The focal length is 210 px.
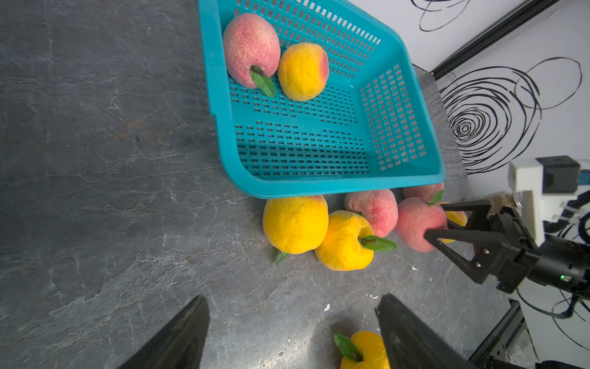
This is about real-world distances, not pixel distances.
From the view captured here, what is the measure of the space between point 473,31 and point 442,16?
0.518 feet

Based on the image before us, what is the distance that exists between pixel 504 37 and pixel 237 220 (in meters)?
0.92

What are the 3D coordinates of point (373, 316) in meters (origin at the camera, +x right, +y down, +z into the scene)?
(0.124, 0.186, 0.317)

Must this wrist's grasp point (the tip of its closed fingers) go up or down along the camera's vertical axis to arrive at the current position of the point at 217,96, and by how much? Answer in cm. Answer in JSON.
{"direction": "up", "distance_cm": 11.4}

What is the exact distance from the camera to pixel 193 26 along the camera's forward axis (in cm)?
28.0

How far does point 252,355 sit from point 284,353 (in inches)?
1.54

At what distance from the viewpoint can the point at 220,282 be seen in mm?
221

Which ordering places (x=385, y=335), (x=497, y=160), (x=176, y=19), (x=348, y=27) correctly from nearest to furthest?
1. (x=385, y=335)
2. (x=176, y=19)
3. (x=348, y=27)
4. (x=497, y=160)

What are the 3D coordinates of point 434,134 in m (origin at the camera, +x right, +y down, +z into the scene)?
(0.235, -0.081, 0.343)

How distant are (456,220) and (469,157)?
1.650 ft

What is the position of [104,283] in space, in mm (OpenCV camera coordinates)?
(-160, 77, 175)

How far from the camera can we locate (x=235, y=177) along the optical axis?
14.6 cm

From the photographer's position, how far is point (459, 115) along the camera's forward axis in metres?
0.72

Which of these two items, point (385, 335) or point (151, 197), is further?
point (151, 197)

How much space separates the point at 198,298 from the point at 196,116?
0.719 feet

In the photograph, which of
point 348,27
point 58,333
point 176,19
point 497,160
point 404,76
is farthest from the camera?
point 497,160

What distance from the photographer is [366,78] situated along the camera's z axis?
416 mm

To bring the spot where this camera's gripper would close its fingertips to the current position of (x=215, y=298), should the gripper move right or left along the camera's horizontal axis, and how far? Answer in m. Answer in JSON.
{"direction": "left", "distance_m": 0.081}

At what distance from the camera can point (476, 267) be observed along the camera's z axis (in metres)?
0.26

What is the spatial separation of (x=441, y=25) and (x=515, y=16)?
0.21m

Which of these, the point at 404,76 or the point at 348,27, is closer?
the point at 348,27

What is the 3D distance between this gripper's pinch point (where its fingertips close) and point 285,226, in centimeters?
11.7

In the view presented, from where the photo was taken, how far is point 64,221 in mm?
172

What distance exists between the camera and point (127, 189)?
199mm

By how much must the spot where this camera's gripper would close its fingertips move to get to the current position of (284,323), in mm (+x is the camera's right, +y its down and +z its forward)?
(-11, 102, 149)

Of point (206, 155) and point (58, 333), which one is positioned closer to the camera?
point (58, 333)

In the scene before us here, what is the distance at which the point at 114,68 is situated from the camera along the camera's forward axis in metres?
0.22
